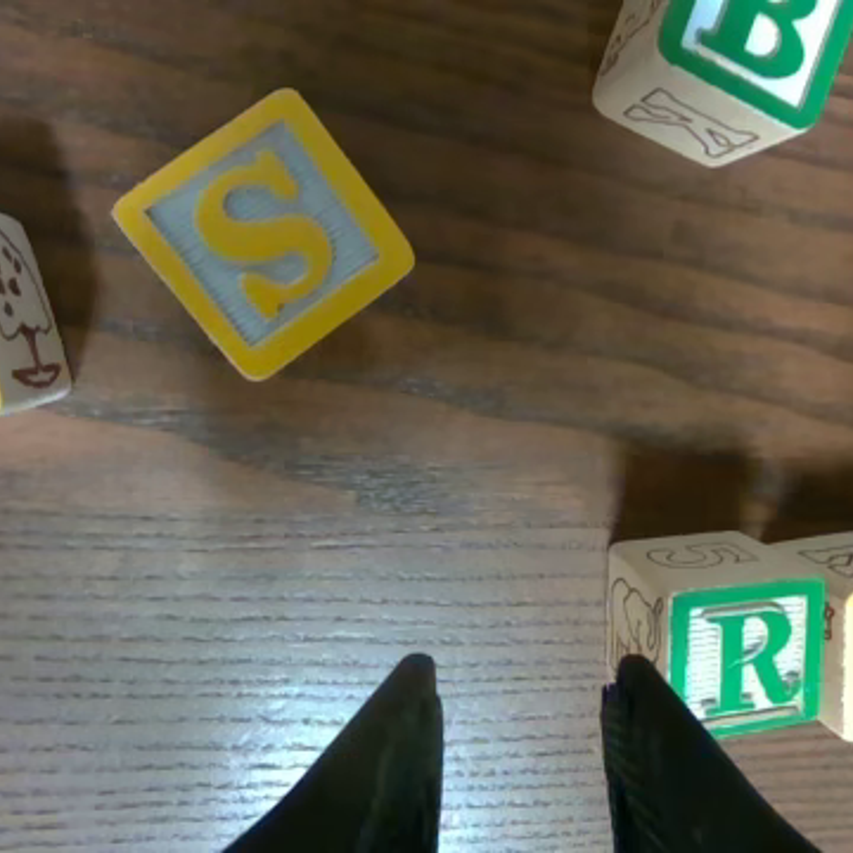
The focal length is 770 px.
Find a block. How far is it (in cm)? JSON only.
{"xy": [257, 223], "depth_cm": 10.5}
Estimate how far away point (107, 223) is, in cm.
12.7
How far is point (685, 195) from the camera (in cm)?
15.1
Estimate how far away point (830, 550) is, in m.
0.16
